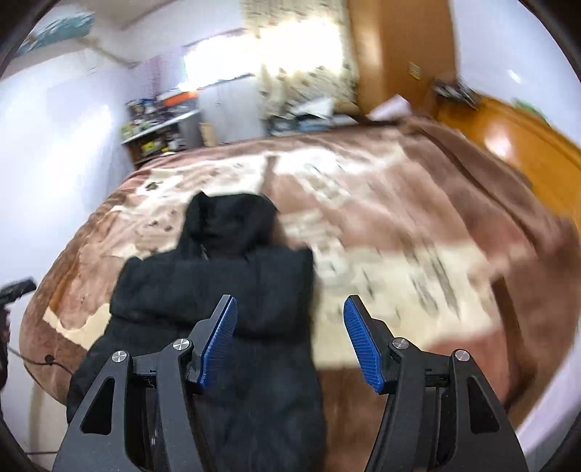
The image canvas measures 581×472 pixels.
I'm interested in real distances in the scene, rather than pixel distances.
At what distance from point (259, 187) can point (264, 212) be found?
25.3cm

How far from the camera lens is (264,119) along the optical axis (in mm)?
1763

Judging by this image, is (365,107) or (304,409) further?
(365,107)

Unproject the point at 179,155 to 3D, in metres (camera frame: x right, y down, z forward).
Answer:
(-0.703, -0.576, 1.252)

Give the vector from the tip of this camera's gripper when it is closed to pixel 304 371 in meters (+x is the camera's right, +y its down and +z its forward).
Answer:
(0.023, 0.151, 0.165)

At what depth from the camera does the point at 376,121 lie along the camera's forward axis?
102.3 cm

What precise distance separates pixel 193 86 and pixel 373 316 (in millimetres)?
2298

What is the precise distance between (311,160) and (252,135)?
1.36 metres

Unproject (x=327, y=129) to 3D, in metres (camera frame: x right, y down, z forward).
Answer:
(0.239, -0.702, 1.218)

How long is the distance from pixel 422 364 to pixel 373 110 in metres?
1.58

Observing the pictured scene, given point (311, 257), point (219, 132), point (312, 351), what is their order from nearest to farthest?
point (312, 351) → point (311, 257) → point (219, 132)

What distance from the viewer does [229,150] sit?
1.17 meters

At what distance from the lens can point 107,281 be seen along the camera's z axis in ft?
1.75

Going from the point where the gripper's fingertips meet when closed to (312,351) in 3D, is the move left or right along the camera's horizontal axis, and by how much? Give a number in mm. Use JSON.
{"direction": "right", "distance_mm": 39}

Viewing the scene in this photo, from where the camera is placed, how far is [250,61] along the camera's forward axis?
147.0cm

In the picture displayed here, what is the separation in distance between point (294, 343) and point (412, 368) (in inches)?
12.19

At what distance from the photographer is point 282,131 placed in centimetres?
164.4

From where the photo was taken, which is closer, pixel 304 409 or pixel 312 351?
pixel 304 409

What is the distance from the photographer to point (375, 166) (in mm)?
797

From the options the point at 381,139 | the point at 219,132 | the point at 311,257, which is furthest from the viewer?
the point at 219,132

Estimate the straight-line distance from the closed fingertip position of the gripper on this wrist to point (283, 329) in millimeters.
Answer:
237

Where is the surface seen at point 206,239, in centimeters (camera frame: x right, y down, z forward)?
(-20.1, -1.4, 52.5)

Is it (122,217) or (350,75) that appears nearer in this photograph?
(122,217)

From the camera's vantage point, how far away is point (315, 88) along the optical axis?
5.325 ft

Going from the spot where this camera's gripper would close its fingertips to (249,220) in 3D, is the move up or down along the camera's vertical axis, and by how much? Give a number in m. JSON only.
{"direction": "up", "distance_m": 0.099}

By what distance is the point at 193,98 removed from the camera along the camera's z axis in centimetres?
166.6

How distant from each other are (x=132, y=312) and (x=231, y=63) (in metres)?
2.11
